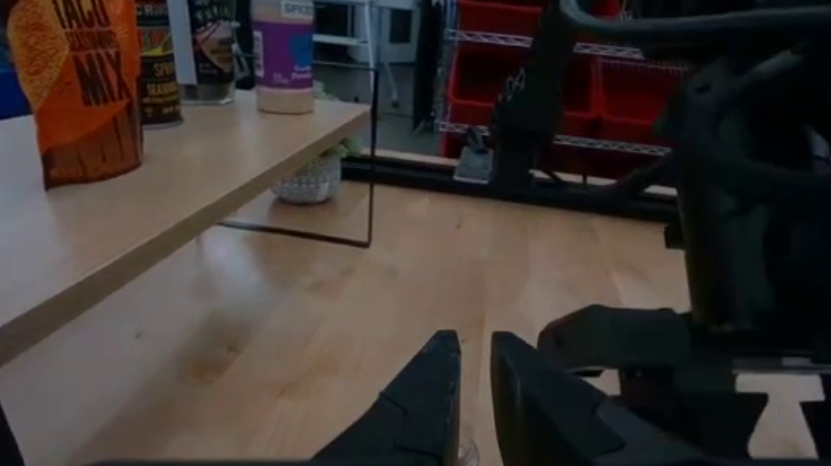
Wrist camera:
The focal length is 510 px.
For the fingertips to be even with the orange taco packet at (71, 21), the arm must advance 15.1 centimetres.
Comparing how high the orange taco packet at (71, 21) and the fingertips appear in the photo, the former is higher.
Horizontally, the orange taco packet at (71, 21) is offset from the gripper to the left.
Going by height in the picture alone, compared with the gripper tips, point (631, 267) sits higher.
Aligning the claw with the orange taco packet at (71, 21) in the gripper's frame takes 17.0 centimetres to the left and 8.2 centimetres up.
